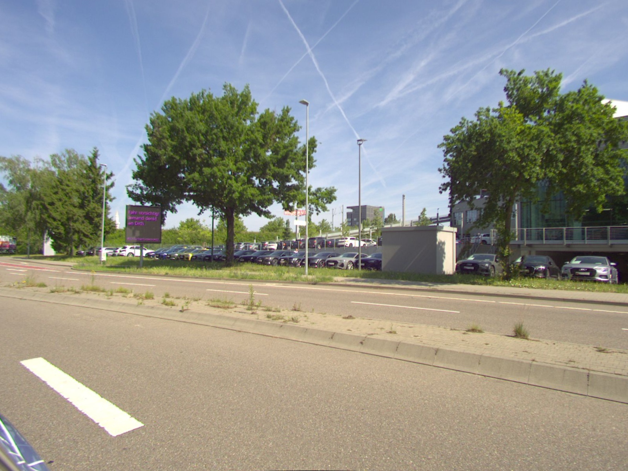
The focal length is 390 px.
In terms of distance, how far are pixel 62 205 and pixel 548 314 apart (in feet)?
195

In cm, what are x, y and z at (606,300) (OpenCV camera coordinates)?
(880, 191, 1176)

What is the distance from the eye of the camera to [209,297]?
11666 mm

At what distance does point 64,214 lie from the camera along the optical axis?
47.2 meters

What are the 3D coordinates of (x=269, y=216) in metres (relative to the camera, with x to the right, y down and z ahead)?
(-3.47, -1.47, 30.30)

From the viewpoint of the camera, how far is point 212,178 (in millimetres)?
24643

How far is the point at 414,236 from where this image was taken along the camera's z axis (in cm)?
2255

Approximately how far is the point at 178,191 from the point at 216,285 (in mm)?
14496

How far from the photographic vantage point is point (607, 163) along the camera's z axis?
1503cm

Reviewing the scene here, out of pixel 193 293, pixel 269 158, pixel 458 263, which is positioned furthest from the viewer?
pixel 269 158

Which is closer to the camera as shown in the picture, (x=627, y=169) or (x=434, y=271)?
(x=627, y=169)

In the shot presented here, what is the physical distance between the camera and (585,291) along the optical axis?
553 inches

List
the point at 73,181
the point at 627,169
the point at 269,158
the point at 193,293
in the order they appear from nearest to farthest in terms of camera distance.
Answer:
the point at 193,293
the point at 627,169
the point at 269,158
the point at 73,181

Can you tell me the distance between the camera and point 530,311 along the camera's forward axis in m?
9.57

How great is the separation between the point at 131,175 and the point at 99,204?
24.7 m

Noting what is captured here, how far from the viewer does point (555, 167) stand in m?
14.3

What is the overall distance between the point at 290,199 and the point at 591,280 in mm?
20920

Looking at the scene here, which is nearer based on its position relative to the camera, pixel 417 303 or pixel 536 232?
pixel 417 303

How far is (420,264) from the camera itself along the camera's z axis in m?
22.2

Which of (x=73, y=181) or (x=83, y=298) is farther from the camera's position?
(x=73, y=181)

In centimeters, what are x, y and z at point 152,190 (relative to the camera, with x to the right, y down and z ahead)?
(-1221, -329, 2960)

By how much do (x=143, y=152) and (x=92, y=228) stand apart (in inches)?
942

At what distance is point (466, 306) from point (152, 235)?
24770mm
